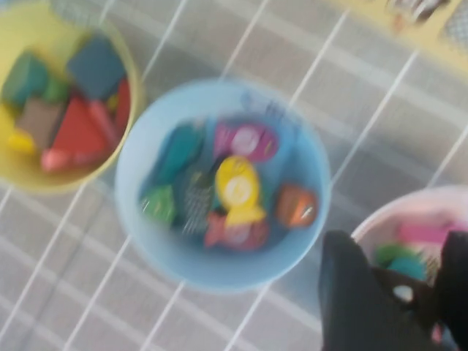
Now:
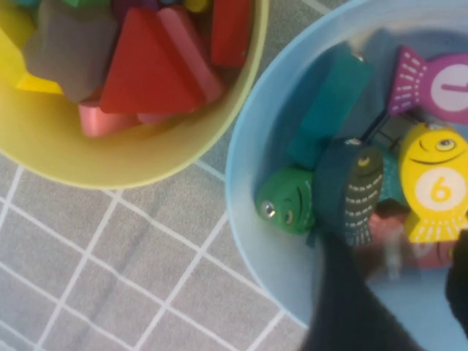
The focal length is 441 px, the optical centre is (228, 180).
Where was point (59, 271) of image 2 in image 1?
[17, 281]
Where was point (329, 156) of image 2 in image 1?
[181, 175]
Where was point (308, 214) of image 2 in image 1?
[171, 210]
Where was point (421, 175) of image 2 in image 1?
[227, 182]
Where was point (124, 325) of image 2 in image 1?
[59, 323]
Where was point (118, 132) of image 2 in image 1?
[66, 168]
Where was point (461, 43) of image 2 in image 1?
[249, 118]
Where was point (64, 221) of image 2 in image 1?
[26, 241]
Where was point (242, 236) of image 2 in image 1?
[129, 219]
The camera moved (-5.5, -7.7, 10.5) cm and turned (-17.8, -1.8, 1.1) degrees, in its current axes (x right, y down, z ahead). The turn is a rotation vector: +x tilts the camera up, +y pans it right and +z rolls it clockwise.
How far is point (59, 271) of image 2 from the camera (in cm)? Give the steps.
Same point in image 1: (17, 281)
Lens distortion: small
With the camera's turn undone = (17, 281) rotated by (17.8, 1.8, -1.1) degrees = (39, 146)
Disparity in y = 146 - 271 = -125 px
Pixels from centre = 146 - 180 = -34 px
Depth = (focal length * move down - pixels from centre * move ahead) / disparity = (441 * (-7.7) - (-34) * 10.5) / (-125) = (-3395.7 - (-357)) / (-125) = -3038.7 / (-125) = 24.3 cm
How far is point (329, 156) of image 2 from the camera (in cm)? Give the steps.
Same point in image 1: (181, 175)
Lens distortion: small
With the camera's turn undone = (181, 175) rotated by (17.8, 1.8, -1.1) degrees = (191, 34)
Disparity in x = 191 - 329 = -138 px
Pixels from centre = 191 - 228 = -37 px
Depth = (focal length * move right - pixels from centre * move ahead) / disparity = (441 * (-5.5) - (-37) * 10.5) / (-138) = (-2425.5 - (-388.5)) / (-138) = -2037 / (-138) = 14.8 cm
